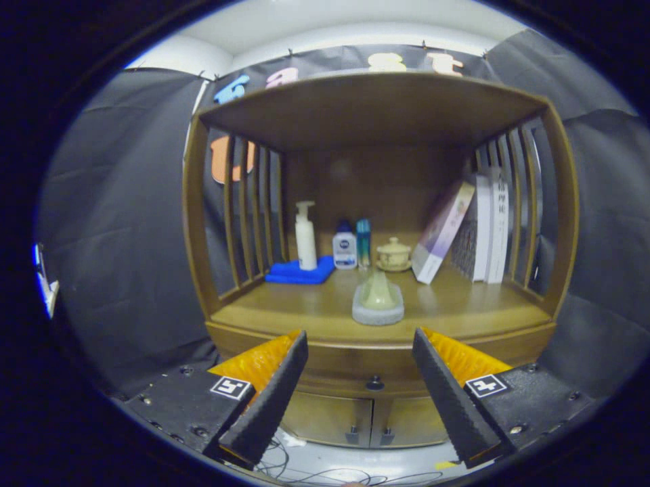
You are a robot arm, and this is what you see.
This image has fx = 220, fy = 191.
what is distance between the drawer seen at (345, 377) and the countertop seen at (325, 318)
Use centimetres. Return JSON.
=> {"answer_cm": 10.5}
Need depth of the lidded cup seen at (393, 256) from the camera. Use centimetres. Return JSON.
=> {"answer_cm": 46.9}
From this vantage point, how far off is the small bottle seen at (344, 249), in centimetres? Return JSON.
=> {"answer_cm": 53.5}
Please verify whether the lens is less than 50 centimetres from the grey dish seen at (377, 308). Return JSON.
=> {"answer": true}
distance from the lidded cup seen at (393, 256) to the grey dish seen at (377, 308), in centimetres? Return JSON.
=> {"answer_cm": 23.0}
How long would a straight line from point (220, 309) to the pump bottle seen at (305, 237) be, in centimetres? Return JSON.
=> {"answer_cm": 27.5}
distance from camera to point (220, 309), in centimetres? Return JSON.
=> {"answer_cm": 32.8}
